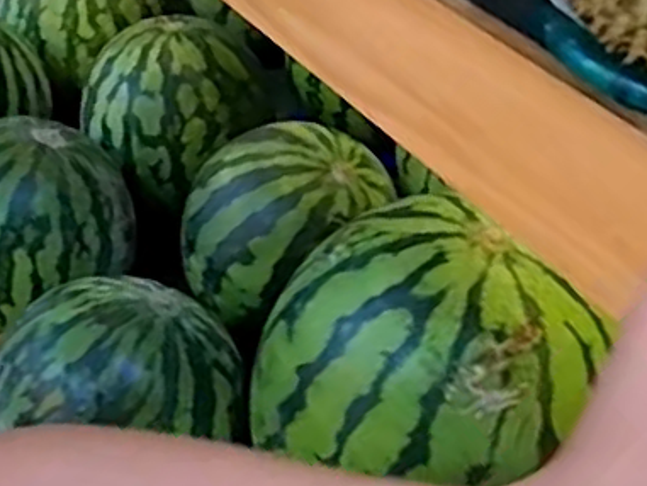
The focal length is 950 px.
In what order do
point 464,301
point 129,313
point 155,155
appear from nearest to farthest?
point 464,301
point 129,313
point 155,155

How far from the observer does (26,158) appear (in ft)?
2.705

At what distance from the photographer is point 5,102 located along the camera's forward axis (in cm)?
100.8

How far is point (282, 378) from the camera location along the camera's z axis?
2.114ft

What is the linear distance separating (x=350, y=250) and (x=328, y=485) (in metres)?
0.358

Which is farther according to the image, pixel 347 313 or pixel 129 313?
pixel 129 313

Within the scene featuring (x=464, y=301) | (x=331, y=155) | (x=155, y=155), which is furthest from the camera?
(x=155, y=155)

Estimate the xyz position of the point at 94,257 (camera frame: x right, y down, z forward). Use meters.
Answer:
(-0.202, 0.013, 0.821)

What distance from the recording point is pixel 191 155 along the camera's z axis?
0.936 metres

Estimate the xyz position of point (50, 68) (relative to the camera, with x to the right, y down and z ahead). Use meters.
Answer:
(-0.328, -0.209, 1.106)

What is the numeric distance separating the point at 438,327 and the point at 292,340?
11.0cm

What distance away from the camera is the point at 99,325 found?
0.682 metres

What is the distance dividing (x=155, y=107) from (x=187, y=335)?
29.9 cm

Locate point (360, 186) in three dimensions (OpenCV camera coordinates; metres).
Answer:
(0.031, -0.049, 0.821)

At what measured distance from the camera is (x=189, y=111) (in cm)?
92.3

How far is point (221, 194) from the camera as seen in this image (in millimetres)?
813

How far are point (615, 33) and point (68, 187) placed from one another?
548mm

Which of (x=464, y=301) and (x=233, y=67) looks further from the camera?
(x=233, y=67)

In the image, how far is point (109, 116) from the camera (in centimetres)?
93.9

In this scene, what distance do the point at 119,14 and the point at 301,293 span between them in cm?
57.5

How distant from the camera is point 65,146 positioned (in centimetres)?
85.9

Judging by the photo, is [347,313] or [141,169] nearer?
[347,313]

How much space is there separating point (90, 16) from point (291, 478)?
2.912 feet
